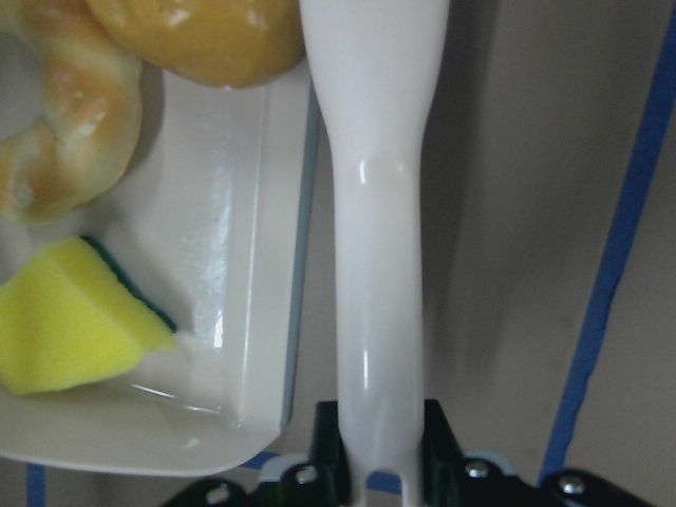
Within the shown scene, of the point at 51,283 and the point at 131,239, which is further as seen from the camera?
the point at 131,239

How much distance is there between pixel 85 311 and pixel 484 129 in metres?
0.164

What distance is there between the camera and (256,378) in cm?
21.4

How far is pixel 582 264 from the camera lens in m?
0.193

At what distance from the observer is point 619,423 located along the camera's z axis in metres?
0.207

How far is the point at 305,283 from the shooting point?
0.676ft

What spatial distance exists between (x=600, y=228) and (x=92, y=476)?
0.256 meters

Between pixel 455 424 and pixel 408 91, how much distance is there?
0.485ft

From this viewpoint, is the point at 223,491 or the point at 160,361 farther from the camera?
the point at 160,361

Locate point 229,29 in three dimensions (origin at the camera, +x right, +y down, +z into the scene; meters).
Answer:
(-0.034, -0.071, 0.153)

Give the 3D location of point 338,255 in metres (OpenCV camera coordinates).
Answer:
(0.000, 0.000, 0.139)

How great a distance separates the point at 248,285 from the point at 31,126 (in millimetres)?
101

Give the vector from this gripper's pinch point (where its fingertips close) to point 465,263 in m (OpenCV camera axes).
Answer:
(0.038, -0.054, 0.037)

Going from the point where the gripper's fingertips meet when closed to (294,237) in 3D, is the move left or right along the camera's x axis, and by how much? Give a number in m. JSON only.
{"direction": "left", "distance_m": 0.030}

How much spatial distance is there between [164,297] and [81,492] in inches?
4.69

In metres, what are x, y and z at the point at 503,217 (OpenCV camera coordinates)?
(0.064, -0.015, 0.192)

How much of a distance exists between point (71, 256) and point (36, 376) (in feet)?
0.166

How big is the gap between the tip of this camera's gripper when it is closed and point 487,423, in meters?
0.075

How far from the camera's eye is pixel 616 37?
17.4 centimetres

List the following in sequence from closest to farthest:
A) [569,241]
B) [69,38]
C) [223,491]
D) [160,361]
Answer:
[223,491] → [69,38] → [569,241] → [160,361]

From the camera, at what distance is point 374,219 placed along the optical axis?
0.437 ft

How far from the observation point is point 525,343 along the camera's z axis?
0.665ft

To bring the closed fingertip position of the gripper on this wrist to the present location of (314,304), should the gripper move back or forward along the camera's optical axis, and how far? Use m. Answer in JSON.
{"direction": "forward", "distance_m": 0.047}

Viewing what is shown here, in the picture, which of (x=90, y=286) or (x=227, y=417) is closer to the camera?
(x=90, y=286)

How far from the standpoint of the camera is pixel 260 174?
19.4 cm

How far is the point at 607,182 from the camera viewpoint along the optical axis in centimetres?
18.5

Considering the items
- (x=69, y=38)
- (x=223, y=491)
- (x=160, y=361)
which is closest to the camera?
(x=223, y=491)
